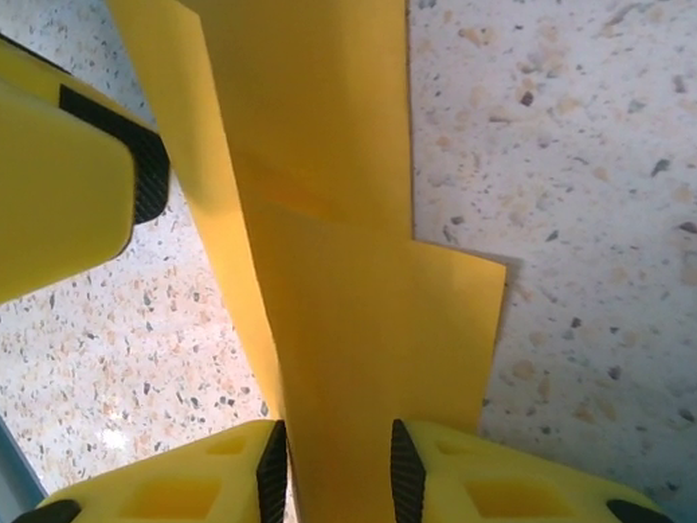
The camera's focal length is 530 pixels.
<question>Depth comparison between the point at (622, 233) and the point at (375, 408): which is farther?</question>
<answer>The point at (375, 408)</answer>
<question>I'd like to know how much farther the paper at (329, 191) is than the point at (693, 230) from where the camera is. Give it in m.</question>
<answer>0.033 m</answer>
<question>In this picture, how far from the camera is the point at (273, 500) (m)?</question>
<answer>0.080 m</answer>
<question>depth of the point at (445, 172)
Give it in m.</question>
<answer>0.092 m</answer>
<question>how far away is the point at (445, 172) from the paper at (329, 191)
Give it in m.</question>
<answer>0.024 m</answer>
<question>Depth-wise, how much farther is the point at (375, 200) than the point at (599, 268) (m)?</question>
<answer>0.020 m</answer>
